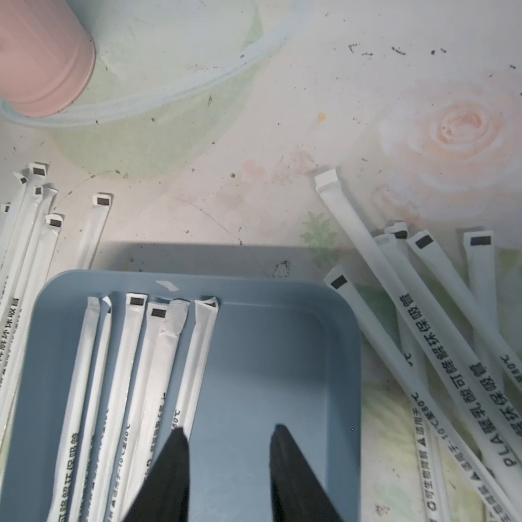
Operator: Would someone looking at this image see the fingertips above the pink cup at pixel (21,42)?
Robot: No.
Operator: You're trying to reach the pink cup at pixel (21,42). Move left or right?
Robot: Left for the pink cup at pixel (21,42).
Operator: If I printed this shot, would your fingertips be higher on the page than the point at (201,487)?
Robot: Yes.
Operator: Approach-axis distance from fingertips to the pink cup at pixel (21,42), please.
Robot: It's 19 centimeters.
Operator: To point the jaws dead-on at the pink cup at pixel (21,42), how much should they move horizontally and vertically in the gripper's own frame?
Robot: Move 14 centimeters to the left and 13 centimeters up.
